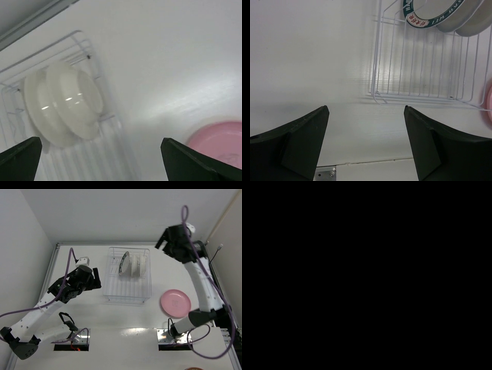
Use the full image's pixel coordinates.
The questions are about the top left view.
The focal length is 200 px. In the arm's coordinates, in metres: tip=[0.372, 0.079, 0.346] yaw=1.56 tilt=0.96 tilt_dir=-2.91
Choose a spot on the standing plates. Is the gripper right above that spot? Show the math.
Standing plates: at (65, 106)
Where the gripper would land: (148, 129)
Error right in the picture ≈ -0.126 m
Error up in the picture ≈ 0.045 m
Picture right, in the arm's axes = (cos(yaw), sin(yaw)) = (cos(1.56), sin(1.56)) = (0.011, 1.000)
Picture up, in the arm's axes = (-sin(yaw), cos(yaw)) = (-1.000, 0.011)
Move = error right × picture right + error up × picture up = -0.126 × (0.011, 1.000) + 0.045 × (-1.000, 0.011) = (-0.046, -0.126) m
Target = tip + move = (0.372, 0.079) + (-0.046, -0.126) = (0.326, -0.047) m
Distance to move = √((-0.046)² + (-0.126)²) = 0.134 m
Lined up (within 0.02 m)? 0.134 ≥ 0.02, so no
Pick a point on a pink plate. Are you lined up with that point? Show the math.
Pink plate: at (233, 146)
Where the gripper would land: (148, 129)
Error right in the picture ≈ 0.181 m
Error up in the picture ≈ -0.035 m
Picture right, in the arm's axes = (cos(yaw), sin(yaw)) = (cos(1.56), sin(1.56)) = (0.011, 1.000)
Picture up, in the arm's axes = (-sin(yaw), cos(yaw)) = (-1.000, 0.011)
Move = error right × picture right + error up × picture up = 0.181 × (0.011, 1.000) + (-0.035) × (-1.000, 0.011) = (0.037, 0.181) m
Target = tip + move = (0.372, 0.079) + (0.037, 0.181) = (0.409, 0.260) m
Distance to move = √(0.037² + 0.181²) = 0.185 m
Lined up (within 0.02 m)? 0.185 ≥ 0.02, so no
